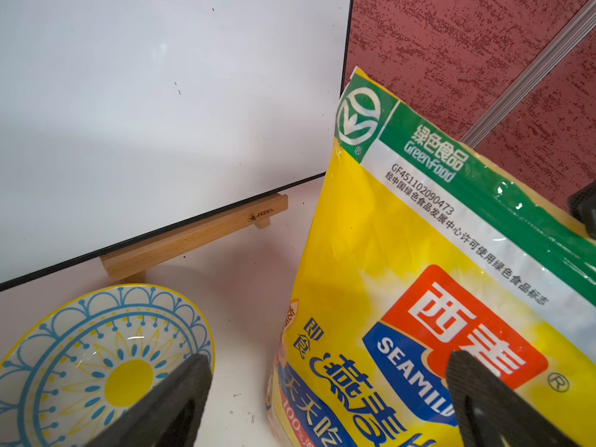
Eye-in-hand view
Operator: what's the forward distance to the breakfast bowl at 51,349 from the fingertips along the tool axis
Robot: 5.6 centimetres
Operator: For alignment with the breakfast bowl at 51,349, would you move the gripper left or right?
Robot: left
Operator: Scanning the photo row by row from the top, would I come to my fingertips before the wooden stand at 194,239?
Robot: no
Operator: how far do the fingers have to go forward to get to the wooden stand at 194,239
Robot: 15.4 centimetres
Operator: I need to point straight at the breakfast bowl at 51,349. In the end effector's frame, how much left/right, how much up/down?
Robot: 19.5 centimetres to the left and 6.6 centimetres down
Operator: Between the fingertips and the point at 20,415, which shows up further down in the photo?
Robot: the point at 20,415
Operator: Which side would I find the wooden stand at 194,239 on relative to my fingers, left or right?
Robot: left
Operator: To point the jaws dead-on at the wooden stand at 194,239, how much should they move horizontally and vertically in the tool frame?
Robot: 13.4 centimetres to the left and 4.0 centimetres down
